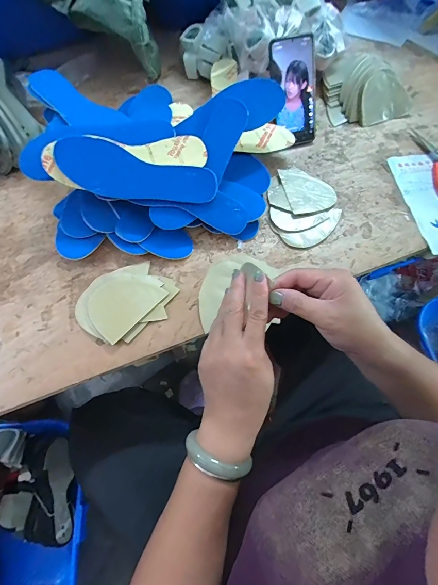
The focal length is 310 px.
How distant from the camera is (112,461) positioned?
0.51 metres

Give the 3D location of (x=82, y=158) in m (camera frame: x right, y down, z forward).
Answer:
(-0.192, -0.189, 0.432)

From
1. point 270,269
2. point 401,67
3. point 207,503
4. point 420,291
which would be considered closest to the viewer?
point 207,503

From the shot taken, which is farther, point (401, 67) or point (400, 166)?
point (401, 67)

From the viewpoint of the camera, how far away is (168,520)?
296 mm

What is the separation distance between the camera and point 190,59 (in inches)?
26.34

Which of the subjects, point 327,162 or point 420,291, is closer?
point 327,162

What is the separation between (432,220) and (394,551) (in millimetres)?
476

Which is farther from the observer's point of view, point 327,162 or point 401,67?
point 401,67

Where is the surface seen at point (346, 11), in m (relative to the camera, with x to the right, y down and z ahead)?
(0.328, -0.727, 0.791)

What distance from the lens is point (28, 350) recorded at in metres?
0.43

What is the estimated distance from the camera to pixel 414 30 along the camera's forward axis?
70.3cm

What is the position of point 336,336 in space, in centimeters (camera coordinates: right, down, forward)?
(11.2, 4.2, 29.1)

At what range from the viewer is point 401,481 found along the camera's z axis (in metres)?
0.21

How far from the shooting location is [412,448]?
23.0 cm

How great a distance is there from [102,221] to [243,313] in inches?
11.81

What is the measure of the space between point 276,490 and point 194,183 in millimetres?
396

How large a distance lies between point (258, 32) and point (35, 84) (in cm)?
38.7

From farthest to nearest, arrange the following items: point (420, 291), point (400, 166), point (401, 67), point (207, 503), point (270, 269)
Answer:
point (420, 291), point (401, 67), point (400, 166), point (270, 269), point (207, 503)

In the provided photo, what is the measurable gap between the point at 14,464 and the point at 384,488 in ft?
3.17

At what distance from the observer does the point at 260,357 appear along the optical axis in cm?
29.2

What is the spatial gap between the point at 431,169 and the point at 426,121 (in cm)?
13.0

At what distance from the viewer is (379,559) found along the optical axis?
175 millimetres
